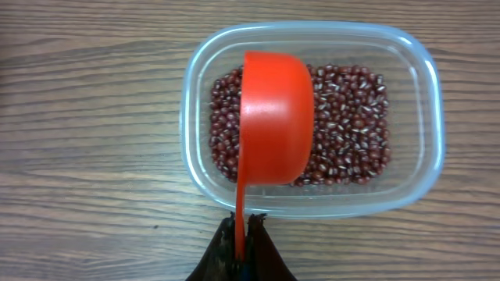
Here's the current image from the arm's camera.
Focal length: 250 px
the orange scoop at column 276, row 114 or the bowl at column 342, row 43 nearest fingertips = the orange scoop
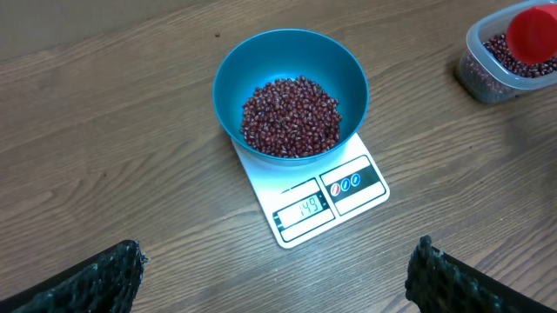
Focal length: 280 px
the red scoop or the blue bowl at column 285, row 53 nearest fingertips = the blue bowl
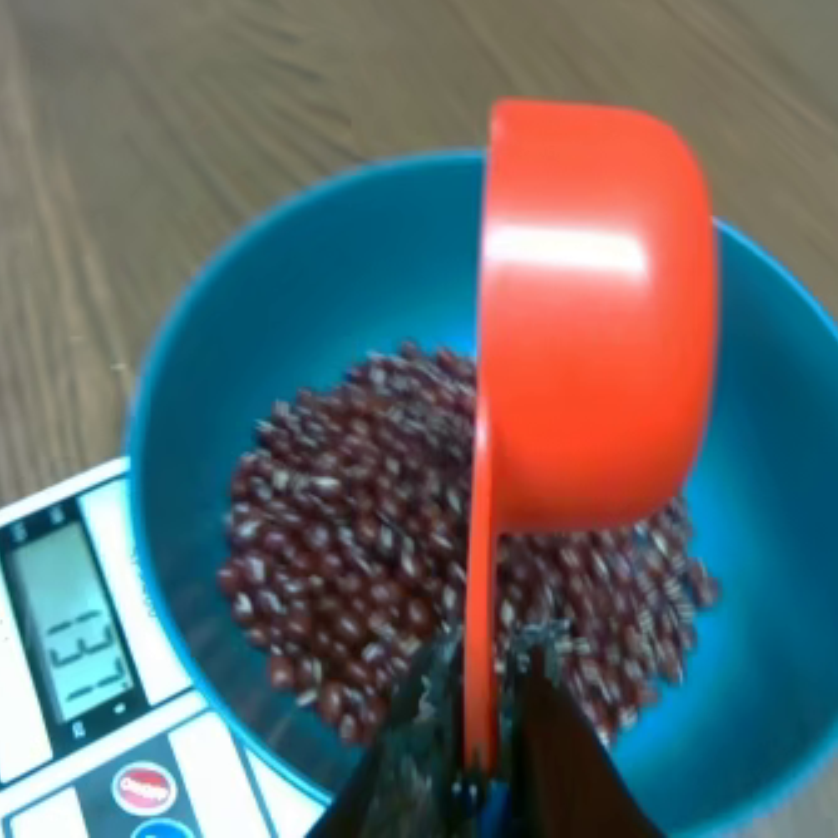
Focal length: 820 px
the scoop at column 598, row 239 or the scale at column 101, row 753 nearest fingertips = the scoop
